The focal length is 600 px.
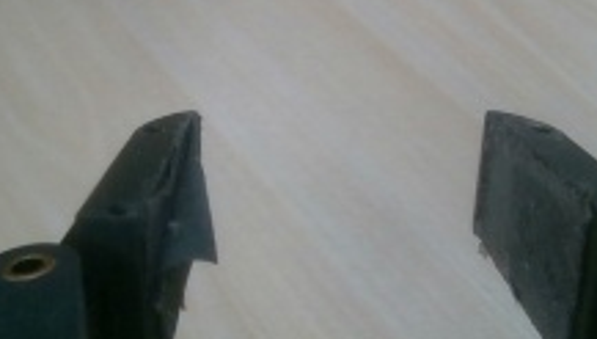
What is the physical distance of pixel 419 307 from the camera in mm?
209

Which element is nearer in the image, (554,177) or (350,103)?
(554,177)

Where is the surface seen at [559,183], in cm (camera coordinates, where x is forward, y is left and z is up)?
(7.8, -3.4, -0.2)

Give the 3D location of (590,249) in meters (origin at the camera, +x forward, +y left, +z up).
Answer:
(0.073, -0.035, -0.009)

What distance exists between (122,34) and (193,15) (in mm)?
34

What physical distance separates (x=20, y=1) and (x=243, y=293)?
18.3 cm

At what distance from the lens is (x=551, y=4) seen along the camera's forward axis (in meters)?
0.267

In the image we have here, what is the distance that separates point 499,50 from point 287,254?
12.7 cm

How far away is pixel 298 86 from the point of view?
0.252 m

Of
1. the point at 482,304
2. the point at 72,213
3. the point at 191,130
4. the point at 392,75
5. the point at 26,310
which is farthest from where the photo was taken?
the point at 392,75

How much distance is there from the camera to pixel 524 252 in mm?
89

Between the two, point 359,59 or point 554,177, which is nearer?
point 554,177

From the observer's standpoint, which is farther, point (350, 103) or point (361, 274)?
point (350, 103)

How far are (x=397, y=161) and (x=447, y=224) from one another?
3.1 centimetres

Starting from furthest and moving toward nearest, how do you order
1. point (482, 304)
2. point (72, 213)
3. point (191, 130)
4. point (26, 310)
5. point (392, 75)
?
point (392, 75) > point (72, 213) > point (482, 304) > point (191, 130) > point (26, 310)

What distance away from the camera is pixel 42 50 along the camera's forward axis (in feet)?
0.873

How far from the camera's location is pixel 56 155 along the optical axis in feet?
0.791

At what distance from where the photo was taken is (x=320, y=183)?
231mm

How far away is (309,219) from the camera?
0.224m

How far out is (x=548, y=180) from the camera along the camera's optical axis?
81 mm

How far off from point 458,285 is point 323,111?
0.278 feet

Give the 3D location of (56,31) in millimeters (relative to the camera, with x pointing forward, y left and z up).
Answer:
(271, 113, 64)

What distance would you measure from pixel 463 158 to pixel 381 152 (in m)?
0.032
